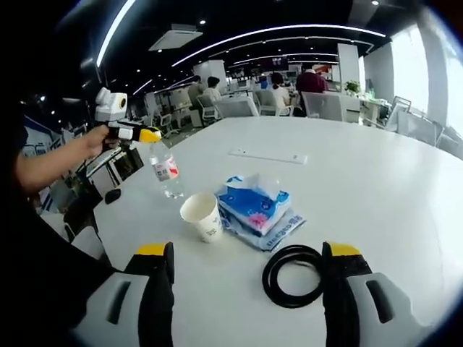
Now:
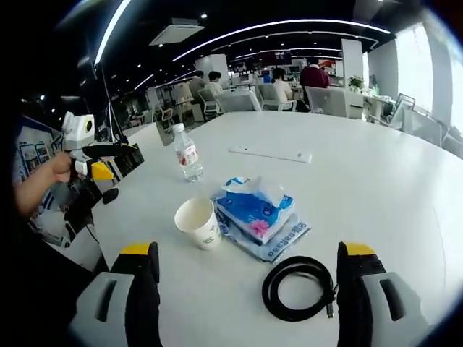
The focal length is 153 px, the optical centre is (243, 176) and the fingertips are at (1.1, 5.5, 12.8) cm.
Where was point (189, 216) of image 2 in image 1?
[194, 208]
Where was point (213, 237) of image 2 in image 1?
[215, 229]
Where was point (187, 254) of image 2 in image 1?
[191, 247]
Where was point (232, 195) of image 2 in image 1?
[233, 191]
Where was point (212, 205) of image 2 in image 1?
[215, 199]
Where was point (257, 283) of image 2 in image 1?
[257, 272]
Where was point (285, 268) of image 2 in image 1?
[283, 257]
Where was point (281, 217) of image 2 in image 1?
[278, 209]
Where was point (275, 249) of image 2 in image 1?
[274, 239]
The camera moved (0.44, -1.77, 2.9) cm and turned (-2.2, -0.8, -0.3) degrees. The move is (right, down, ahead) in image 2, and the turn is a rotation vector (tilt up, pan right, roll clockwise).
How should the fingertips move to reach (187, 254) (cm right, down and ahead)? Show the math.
Same point in image 1: (191, 247)
Lens distortion: too large to triangulate
Estimated depth ≈ 26.9 cm
Right of the camera ≈ -11.4 cm
Down from the camera ≈ 16.0 cm
Offset = (right, down, depth) − fingertips = (-11.4, 16.0, 26.9) − (1.1, 5.5, 12.8) = (-12.5, 10.5, 14.1) cm
Between the fingers? no
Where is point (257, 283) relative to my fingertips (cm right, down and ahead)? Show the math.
Same point in image 1: (257, 272)
Lens distortion: too large to triangulate
Estimated depth ≈ 20.6 cm
Right of the camera ≈ 2.4 cm
Down from the camera ≈ 17.8 cm
Offset = (right, down, depth) − fingertips = (2.4, 17.8, 20.6) − (1.1, 5.5, 12.8) = (1.3, 12.3, 7.8) cm
Between the fingers? no
